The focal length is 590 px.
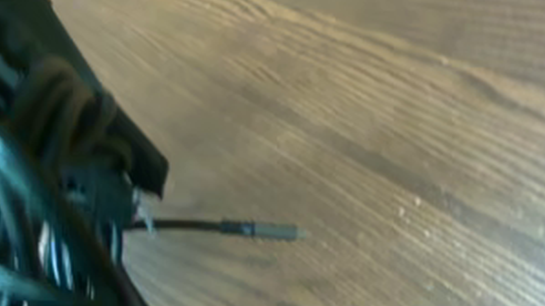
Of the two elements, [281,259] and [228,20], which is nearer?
[281,259]

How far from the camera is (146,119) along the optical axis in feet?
1.655

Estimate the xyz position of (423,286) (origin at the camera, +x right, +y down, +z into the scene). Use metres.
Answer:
(0.079, 0.071, 0.321)

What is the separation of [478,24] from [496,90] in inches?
1.85

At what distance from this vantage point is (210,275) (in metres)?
0.401

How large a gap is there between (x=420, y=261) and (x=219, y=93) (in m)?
0.212

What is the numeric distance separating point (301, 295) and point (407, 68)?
155mm

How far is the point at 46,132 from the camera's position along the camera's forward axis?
0.164m

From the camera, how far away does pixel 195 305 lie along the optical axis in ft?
1.306

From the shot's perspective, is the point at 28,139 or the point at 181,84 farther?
the point at 181,84

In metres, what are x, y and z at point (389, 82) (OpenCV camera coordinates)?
(0.072, -0.044, 0.383)

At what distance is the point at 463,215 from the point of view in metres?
0.324

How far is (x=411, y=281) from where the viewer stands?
0.326 metres

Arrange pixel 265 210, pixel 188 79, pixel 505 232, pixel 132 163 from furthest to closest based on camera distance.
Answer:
pixel 188 79 > pixel 265 210 > pixel 505 232 > pixel 132 163

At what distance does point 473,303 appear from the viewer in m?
0.305

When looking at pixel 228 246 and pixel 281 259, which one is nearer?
pixel 281 259

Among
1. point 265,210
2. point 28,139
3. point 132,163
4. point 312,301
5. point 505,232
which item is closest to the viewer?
point 28,139

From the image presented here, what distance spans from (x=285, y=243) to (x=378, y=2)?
0.175 meters

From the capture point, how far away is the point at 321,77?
16.34 inches

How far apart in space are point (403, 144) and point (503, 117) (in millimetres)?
56

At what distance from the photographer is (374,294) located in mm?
333

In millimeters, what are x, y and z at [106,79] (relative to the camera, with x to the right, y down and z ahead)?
(-162, -72, 563)

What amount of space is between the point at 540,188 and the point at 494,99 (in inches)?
2.29
